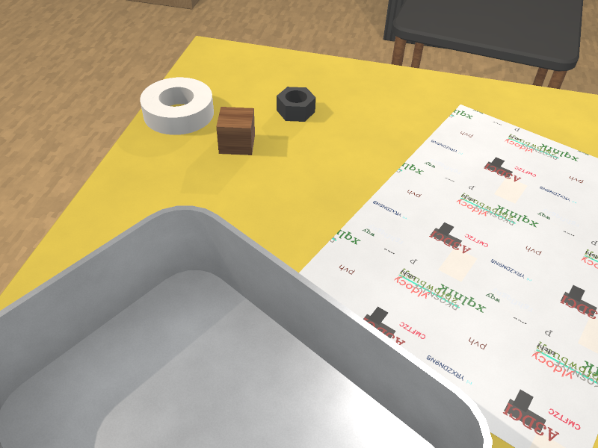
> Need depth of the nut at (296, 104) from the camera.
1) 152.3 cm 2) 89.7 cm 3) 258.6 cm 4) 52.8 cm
4) 52.8 cm
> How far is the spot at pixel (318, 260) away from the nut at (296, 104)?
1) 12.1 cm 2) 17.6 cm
2) 17.6 cm
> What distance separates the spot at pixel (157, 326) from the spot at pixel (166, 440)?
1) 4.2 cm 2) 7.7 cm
2) 7.7 cm
